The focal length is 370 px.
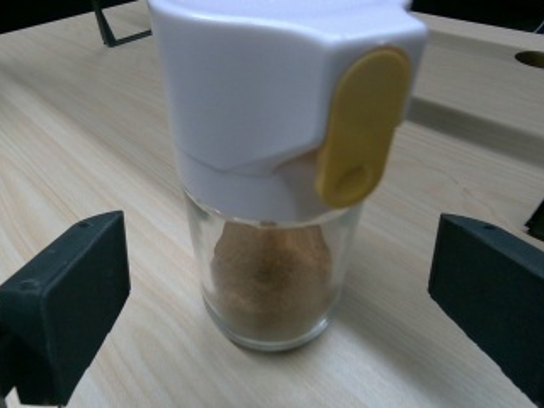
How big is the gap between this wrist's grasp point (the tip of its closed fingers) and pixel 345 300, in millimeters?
98

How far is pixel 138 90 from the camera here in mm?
329

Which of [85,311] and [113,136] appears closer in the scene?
[85,311]

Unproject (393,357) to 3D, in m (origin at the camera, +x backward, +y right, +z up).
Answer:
(-0.172, 0.055, -0.070)

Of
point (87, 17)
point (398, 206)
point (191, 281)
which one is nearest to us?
point (191, 281)

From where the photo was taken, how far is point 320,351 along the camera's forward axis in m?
0.173

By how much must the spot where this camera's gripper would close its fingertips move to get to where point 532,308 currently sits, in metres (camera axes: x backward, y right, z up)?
(0.040, 0.048, -0.013)

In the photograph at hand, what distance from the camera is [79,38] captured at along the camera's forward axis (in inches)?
17.15

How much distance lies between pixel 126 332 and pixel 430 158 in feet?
0.771

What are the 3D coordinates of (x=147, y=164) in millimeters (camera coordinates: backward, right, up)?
(-255, -88, 28)

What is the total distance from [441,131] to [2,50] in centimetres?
48.5

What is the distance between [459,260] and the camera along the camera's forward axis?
0.090m

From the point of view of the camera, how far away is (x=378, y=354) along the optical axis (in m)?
0.172

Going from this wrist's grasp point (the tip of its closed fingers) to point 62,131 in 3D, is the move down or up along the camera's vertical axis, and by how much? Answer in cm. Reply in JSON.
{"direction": "up", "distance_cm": 6.3}

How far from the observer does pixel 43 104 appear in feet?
1.016

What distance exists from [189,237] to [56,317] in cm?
15.4

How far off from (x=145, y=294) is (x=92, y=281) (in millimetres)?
118

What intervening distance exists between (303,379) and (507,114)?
28.7 centimetres

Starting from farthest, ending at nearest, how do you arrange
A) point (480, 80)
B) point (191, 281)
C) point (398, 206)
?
point (480, 80), point (398, 206), point (191, 281)

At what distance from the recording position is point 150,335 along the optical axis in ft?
0.559

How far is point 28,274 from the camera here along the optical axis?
63mm

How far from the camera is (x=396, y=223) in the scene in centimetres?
23.3

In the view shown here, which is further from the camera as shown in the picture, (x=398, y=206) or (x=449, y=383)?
(x=398, y=206)

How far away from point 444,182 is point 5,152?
316 mm

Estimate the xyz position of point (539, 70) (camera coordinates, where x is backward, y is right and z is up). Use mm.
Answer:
(-382, 262, 131)

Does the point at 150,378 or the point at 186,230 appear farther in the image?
the point at 186,230

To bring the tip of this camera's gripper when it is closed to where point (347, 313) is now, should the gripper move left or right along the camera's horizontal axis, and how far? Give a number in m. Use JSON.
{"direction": "right", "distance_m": 0.037}
